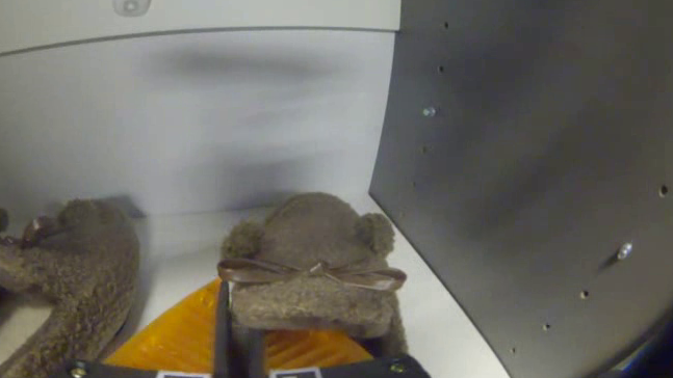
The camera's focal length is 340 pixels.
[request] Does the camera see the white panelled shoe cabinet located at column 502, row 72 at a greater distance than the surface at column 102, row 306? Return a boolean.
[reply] True
